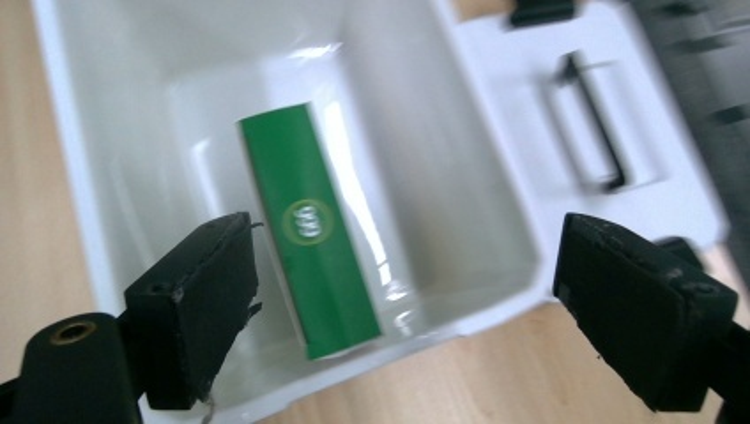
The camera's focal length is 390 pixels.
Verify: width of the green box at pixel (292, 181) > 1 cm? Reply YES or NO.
YES
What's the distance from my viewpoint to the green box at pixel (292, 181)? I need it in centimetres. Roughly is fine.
Looks like 13 cm.
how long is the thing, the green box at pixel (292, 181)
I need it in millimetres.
About 84 mm.
